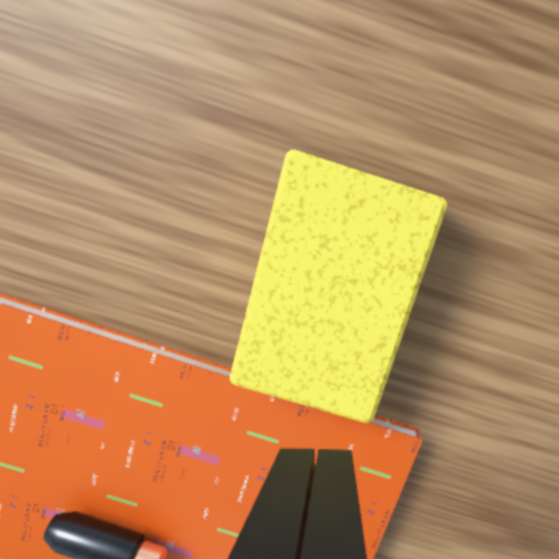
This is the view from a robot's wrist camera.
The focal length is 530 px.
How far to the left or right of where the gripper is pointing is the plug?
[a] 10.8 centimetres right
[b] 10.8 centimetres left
b
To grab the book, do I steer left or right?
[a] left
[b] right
a
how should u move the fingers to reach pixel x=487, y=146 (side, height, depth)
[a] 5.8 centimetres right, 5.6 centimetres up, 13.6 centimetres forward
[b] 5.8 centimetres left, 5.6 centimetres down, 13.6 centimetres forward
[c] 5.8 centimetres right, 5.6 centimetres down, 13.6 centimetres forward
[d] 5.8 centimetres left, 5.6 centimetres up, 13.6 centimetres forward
a
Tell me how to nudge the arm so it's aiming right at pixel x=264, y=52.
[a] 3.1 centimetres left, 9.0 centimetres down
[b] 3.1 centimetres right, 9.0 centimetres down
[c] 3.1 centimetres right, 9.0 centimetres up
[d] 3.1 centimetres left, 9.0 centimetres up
d
